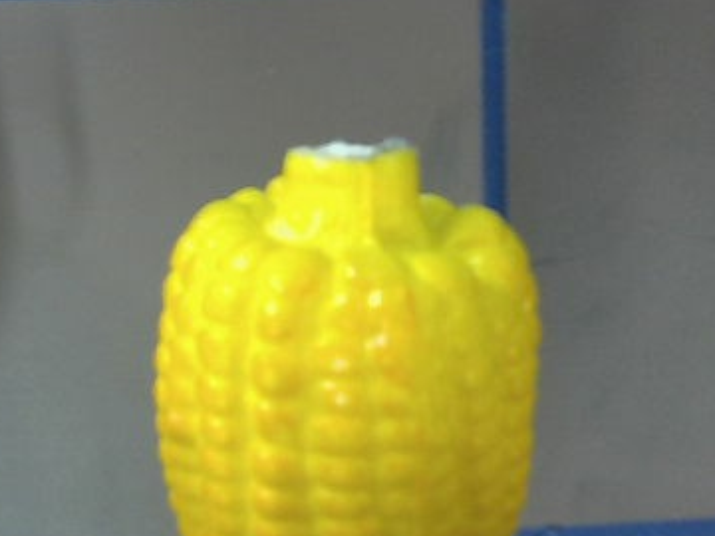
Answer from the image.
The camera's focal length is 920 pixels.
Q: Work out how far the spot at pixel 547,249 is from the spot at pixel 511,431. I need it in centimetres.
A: 29.0 centimeters
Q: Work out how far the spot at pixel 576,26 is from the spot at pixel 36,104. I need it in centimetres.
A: 22.0 centimeters
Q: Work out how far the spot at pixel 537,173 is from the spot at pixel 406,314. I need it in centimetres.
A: 29.9 centimeters
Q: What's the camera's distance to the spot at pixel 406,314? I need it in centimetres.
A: 10.1 centimeters
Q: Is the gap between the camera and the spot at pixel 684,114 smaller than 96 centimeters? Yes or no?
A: yes
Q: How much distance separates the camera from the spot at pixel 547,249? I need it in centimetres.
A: 39.3 centimeters
